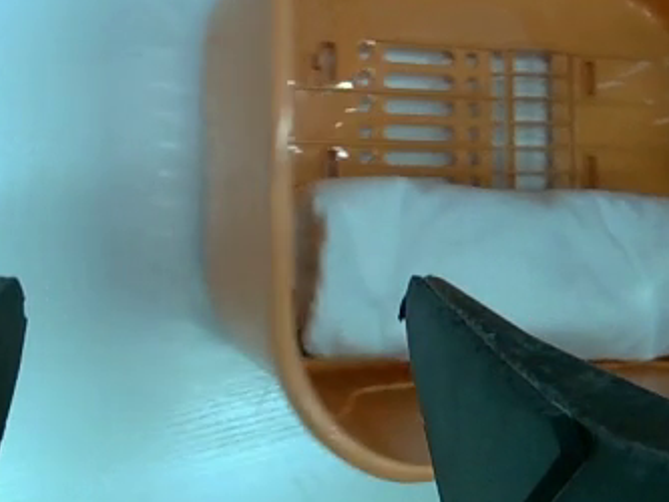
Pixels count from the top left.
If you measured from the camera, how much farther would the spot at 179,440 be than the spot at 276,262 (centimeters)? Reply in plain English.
Approximately 15.8 cm.
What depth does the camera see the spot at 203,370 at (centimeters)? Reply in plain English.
45.7 cm.
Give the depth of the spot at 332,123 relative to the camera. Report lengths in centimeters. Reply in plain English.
It's roughly 47.0 cm from the lens.
